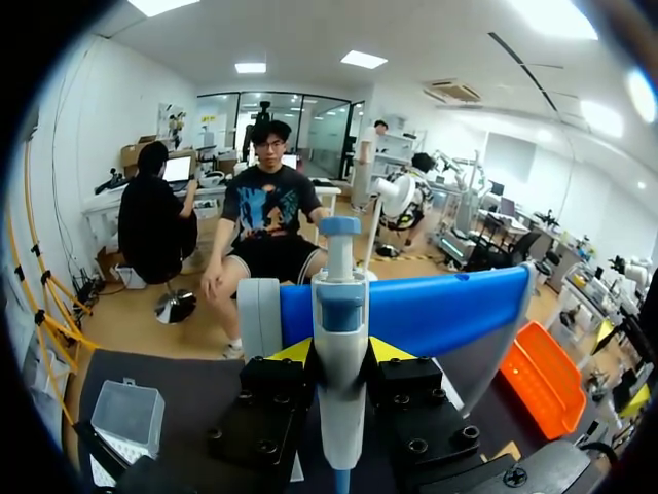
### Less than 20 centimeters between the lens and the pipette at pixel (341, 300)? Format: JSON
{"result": true}

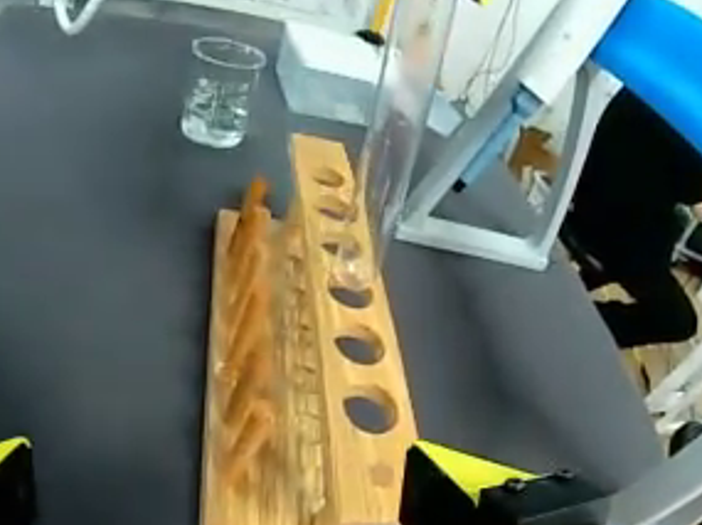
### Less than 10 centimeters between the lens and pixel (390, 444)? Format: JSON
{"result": false}

